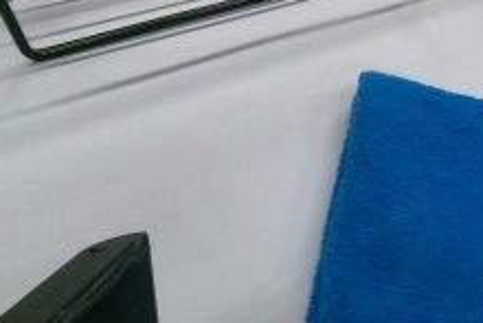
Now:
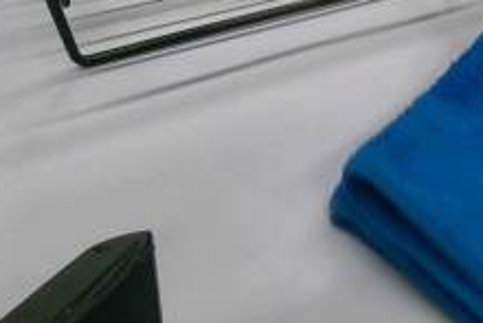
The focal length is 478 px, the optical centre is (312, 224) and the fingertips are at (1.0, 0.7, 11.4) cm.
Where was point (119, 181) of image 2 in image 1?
[74, 180]
